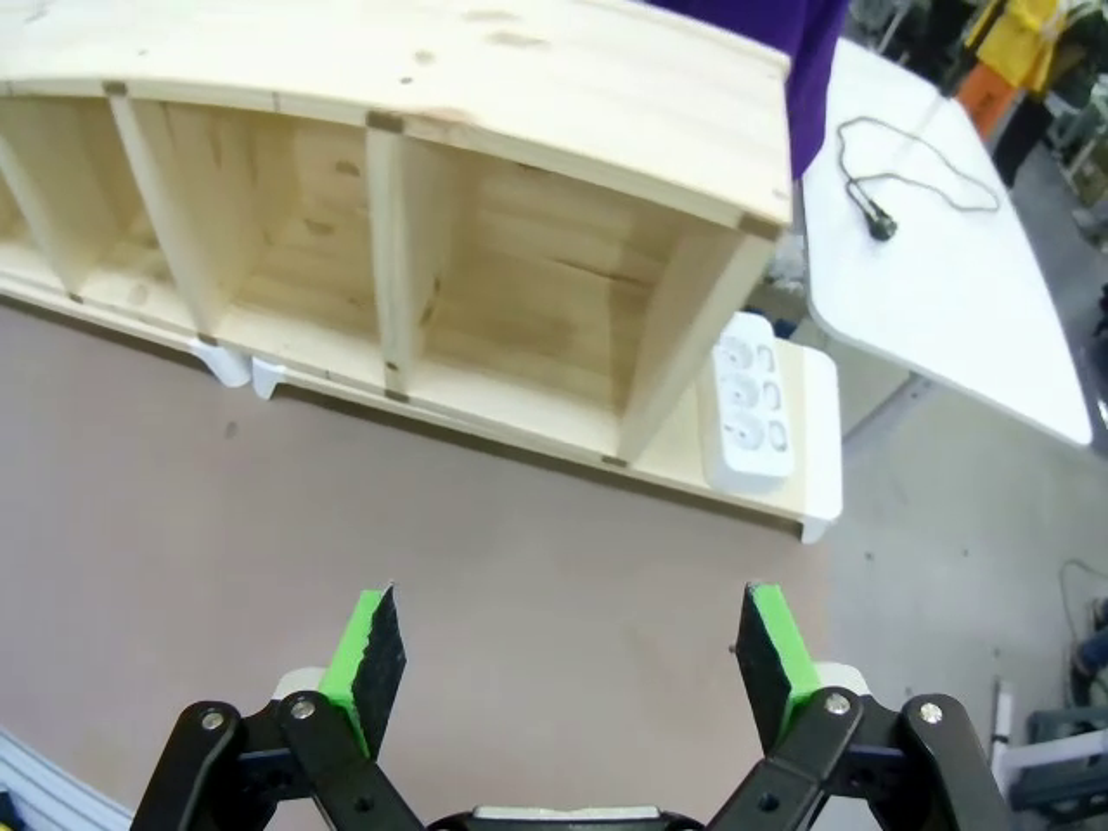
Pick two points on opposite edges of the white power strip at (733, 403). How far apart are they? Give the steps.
True size ≈ 7.9 cm
Edge pixels: (699, 408), (784, 398)
Size in the image = √((784 - 699)² + (408 - 398)²) = 86 px
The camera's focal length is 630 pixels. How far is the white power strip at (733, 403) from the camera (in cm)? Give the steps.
Distance = focal length × true size / size in the image = 630 × 7.9 / 86 = 57.9 cm
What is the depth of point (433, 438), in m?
0.562
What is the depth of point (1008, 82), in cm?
210.2
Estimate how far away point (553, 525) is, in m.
0.544
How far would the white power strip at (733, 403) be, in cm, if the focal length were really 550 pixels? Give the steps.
Distance = focal length × true size / size in the image = 550 × 7.9 / 86 = 50.5 cm
